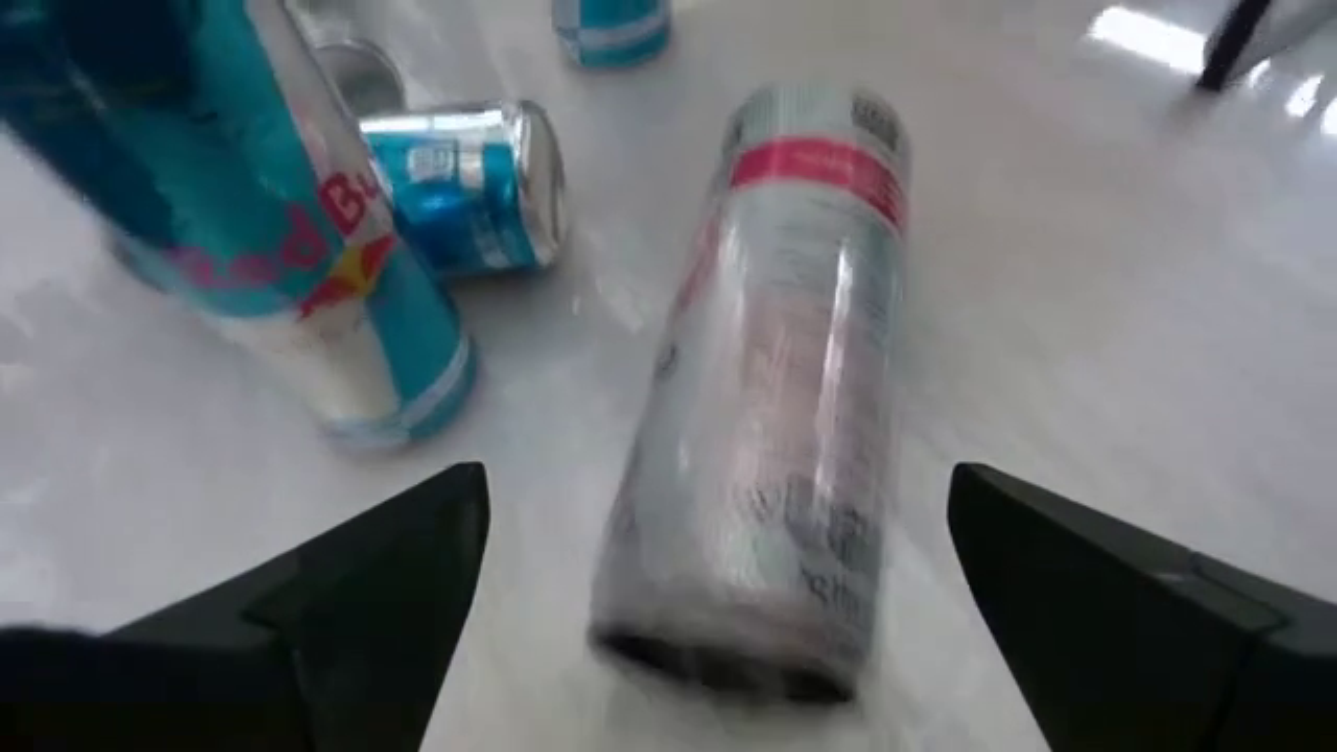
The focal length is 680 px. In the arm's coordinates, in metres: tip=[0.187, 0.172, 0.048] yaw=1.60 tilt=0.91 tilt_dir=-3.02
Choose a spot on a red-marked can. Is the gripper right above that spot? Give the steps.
Red-marked can: pixel (784, 481)
Where the gripper would land: (735, 510)
Offset right in the image: about 0.009 m
Offset up in the image: about 0.006 m
Image right, in the arm's axes = (cos(yaw), sin(yaw)) = (cos(1.60), sin(1.60)) = (-0.029, 1.000)
Image up, in the arm's axes = (-sin(yaw), cos(yaw)) = (-1.000, -0.029)
Move = offset right * image right + offset up * image up = 0.009 * (-0.029, 1.000) + 0.006 * (-1.000, -0.029) = (-0.006, 0.009) m
Target = tip + move = (0.187, 0.172) + (-0.006, 0.009) = (0.181, 0.181) m
Length of the move = sqrt((-0.006)^2 + 0.009^2) = 0.011 m
Lined up (within 0.02 m)? 0.011 < 0.02, so yes
